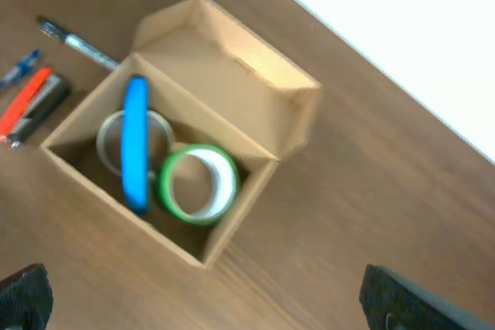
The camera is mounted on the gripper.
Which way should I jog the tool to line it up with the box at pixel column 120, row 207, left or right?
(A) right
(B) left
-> (B) left
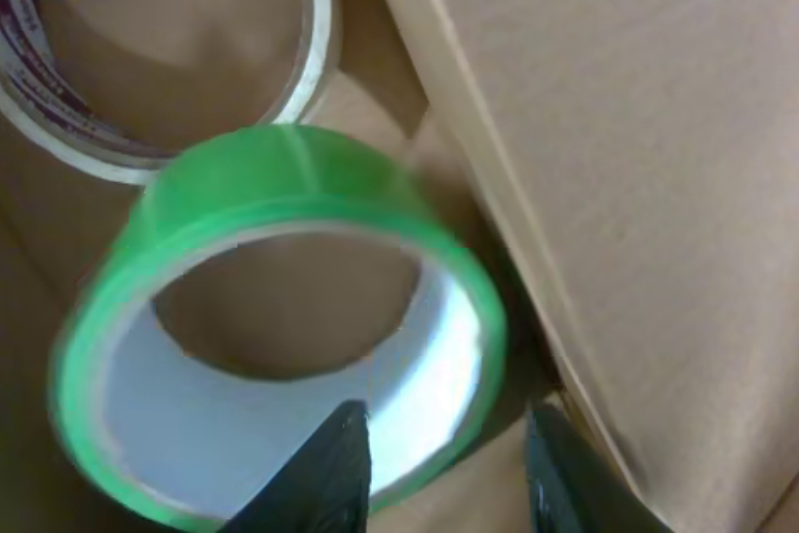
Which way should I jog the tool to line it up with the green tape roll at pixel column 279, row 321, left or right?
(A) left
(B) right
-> (A) left
